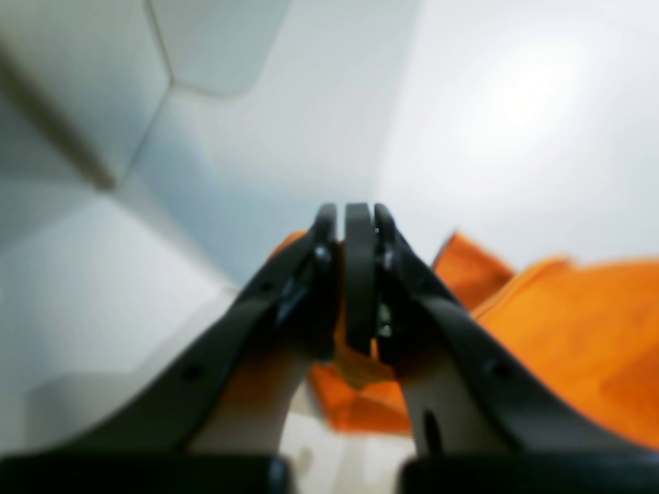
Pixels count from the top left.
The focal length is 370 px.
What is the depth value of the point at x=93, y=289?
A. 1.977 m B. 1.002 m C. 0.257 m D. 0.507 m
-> C.
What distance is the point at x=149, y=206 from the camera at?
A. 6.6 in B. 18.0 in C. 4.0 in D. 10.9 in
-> D.
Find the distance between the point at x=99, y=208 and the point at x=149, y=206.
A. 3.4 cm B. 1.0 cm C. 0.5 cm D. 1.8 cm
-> A.
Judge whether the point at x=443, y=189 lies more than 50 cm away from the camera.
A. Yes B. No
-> B.
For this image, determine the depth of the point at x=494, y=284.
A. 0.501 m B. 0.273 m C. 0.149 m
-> B.
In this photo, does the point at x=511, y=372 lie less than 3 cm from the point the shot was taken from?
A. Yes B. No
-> B.
